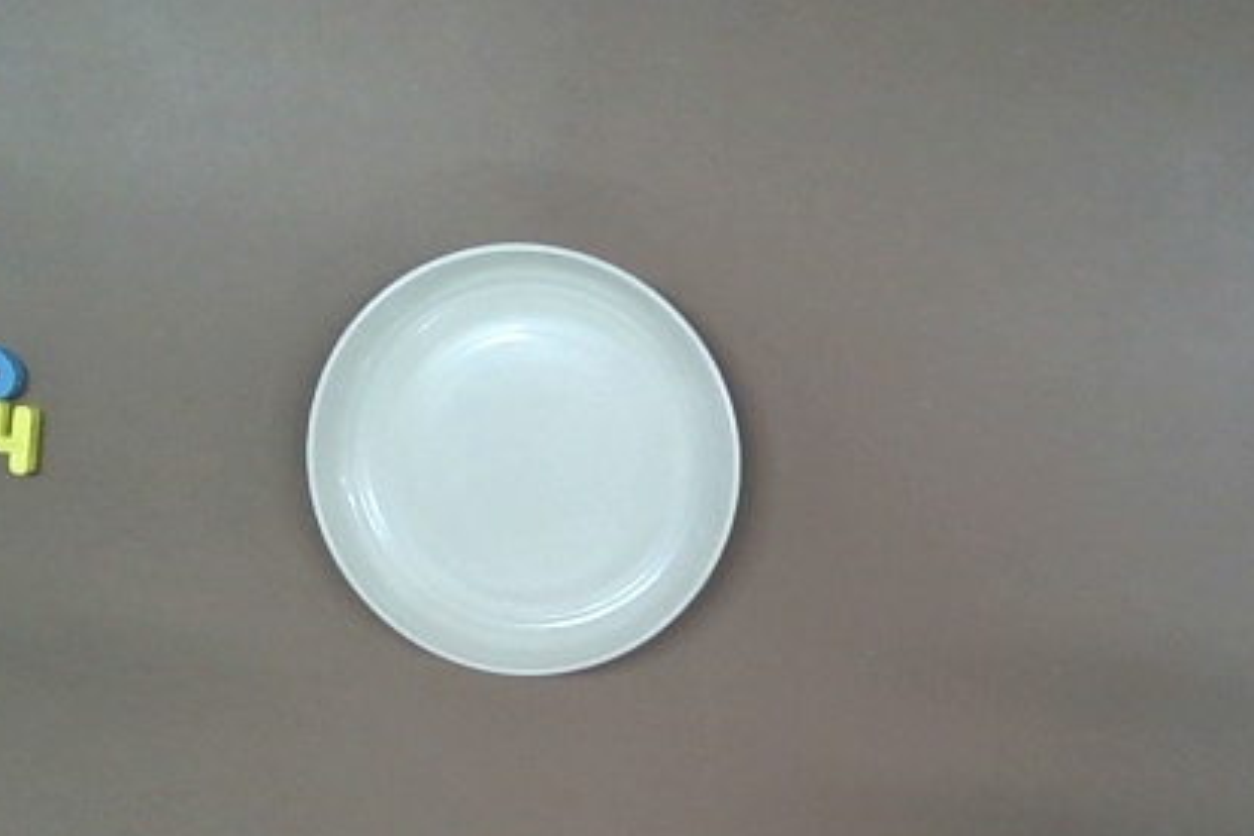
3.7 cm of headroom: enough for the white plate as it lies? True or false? true
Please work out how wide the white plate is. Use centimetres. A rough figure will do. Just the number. 20
